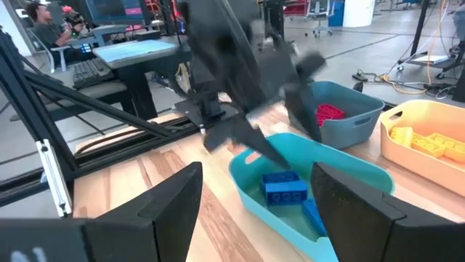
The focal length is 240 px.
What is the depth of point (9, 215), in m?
0.442
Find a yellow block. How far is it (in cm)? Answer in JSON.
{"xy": [439, 138], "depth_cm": 44.8}
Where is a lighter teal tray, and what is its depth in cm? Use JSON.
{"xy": [304, 152], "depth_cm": 40.7}
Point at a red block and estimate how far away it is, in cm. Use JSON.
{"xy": [328, 110], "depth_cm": 59.5}
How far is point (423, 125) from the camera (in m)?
0.476
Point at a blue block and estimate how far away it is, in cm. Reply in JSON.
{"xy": [286, 193], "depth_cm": 36.6}
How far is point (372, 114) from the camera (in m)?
0.450
